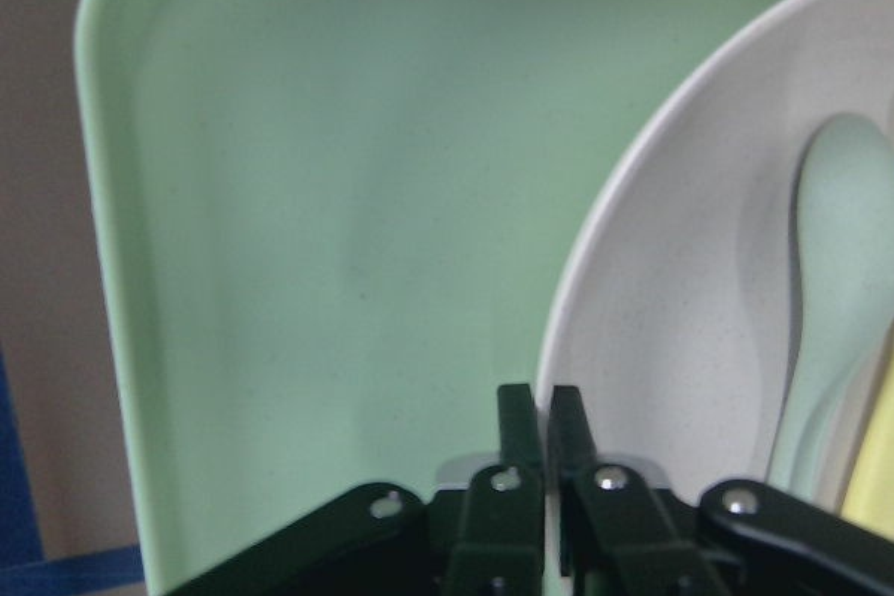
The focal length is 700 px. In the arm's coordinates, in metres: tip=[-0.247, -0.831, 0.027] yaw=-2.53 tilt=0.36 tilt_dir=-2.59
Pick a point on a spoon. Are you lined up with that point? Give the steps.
Spoon: pixel (854, 205)
Going straight down, the gripper lands at: (540, 432)
Error right in the picture ≈ 0.092 m
Error up in the picture ≈ 0.046 m
Picture right, in the arm's axes = (cos(yaw), sin(yaw)) = (cos(-2.53), sin(-2.53)) = (-0.819, -0.574)
Picture up, in the arm's axes = (-sin(yaw), cos(yaw)) = (0.574, -0.819)
Move = error right × picture right + error up × picture up = 0.092 × (-0.819, -0.574) + 0.046 × (0.574, -0.819) = (-0.049, -0.090) m
Target = tip + move = (-0.247, -0.831) + (-0.049, -0.090) = (-0.296, -0.921) m
Length of the move = √((-0.049)² + (-0.090)²) = 0.102 m
Lined up (within 0.02 m)? 0.102 ≥ 0.02, so no
